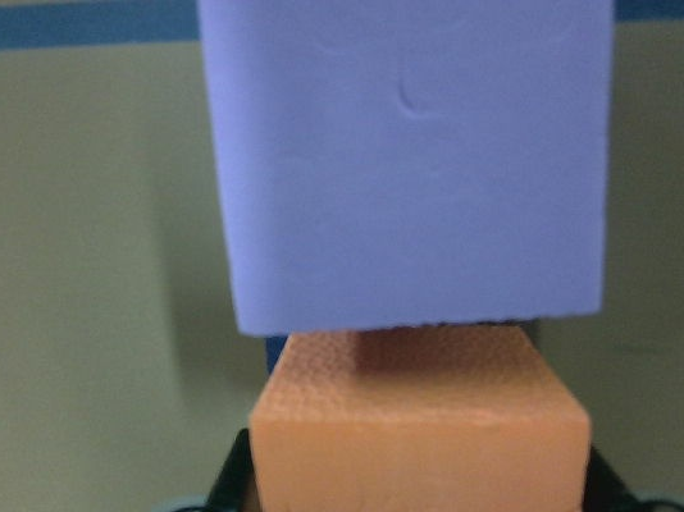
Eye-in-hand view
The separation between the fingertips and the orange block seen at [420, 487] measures 5.3 centimeters.
